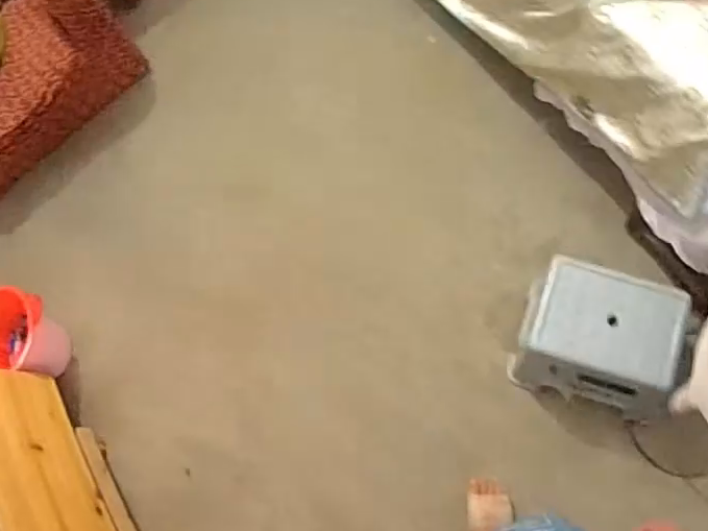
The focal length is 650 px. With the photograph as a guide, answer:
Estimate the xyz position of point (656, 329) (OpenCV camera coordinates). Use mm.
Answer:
(587, 123, 1154)

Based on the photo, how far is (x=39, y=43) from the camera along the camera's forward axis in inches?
67.45

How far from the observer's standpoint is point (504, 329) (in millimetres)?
1498

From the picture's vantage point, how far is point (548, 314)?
1231 mm

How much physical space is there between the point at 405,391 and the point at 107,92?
1.31 meters

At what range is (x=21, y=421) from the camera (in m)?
1.34

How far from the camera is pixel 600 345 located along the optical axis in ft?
3.86

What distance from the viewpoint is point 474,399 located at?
56.56 inches

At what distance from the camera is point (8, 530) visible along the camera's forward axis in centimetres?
110.6

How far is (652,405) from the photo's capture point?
4.296 feet

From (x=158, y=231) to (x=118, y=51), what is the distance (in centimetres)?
59.2

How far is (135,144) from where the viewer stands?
76.76 inches

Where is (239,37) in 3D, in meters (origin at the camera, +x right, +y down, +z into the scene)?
(-0.371, -0.735, 1.973)

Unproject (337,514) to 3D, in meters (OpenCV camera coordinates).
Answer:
(-0.040, 0.575, 1.420)
